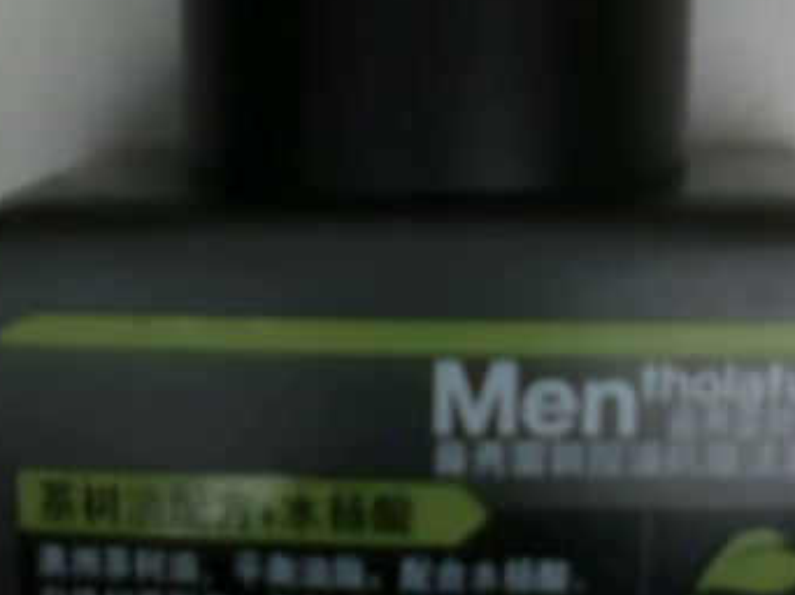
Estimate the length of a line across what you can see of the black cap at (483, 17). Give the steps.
True size ≈ 2.9 cm
Opposite edges: (182, 17), (689, 17)
Size in the image = 689 - 182 = 507 px
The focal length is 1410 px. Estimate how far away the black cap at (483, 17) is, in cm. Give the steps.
Depth = focal length * true size / size in the image = 1410 * 2.9 / 507 = 8.1 cm
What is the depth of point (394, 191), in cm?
7.4
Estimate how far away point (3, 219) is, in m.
0.072
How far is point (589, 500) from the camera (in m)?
0.072
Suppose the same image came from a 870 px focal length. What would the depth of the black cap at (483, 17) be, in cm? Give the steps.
Depth = focal length * true size / size in the image = 870 * 2.9 / 507 = 5.0 cm
